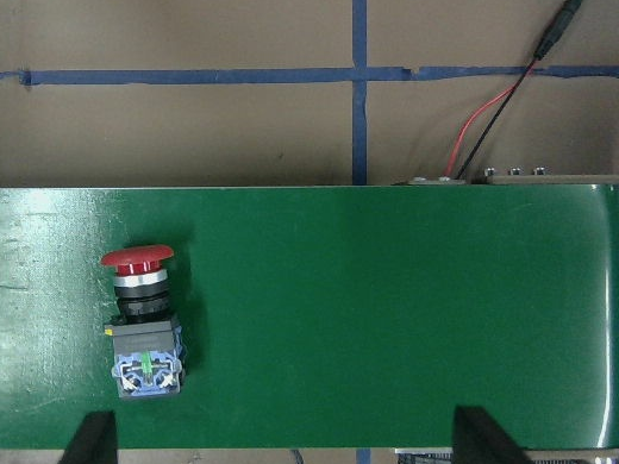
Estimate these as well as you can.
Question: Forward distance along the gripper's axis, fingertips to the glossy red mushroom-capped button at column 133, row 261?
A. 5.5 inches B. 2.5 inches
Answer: A. 5.5 inches

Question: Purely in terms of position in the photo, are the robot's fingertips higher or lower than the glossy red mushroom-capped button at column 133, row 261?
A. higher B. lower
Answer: B. lower

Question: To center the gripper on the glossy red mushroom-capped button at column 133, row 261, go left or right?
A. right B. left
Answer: B. left

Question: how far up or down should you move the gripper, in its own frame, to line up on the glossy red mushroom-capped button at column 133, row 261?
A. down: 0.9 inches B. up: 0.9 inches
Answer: B. up: 0.9 inches

